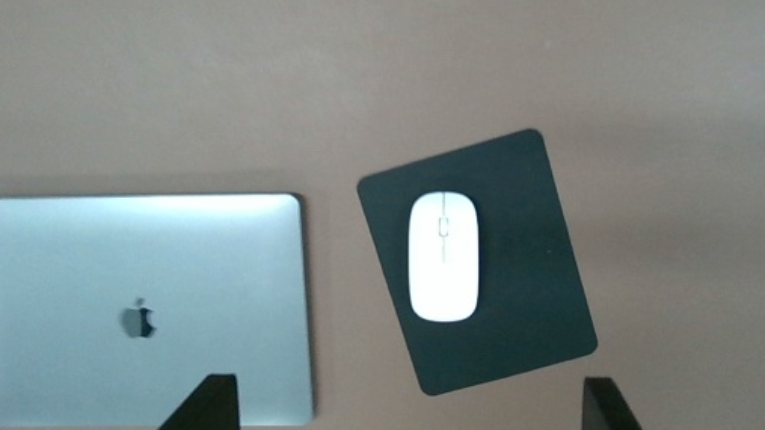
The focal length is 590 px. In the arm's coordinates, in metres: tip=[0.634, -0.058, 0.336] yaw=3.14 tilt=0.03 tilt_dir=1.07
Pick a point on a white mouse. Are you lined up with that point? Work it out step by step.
White mouse: at (444, 221)
Spot straight below the gripper: (440, 216)
Error right in the image: about 0.003 m
Error up in the image: about -0.003 m
Image right, in the arm's axes = (cos(yaw), sin(yaw)) = (cos(3.14), sin(3.14)) = (-1.000, 0.002)
Image up, in the arm's axes = (-sin(yaw), cos(yaw)) = (-0.002, -1.000)
Move = error right * image right + error up * image up = 0.003 * (-1.000, 0.002) + (-0.003) * (-0.002, -1.000) = (-0.003, 0.003) m
Goal = tip + move = (0.634, -0.058) + (-0.003, 0.003) = (0.631, -0.055) m
Length of the move = sqrt((-0.003)^2 + 0.003^2) = 0.004 m
Lined up (within 0.02 m)? 0.004 < 0.02, so yes
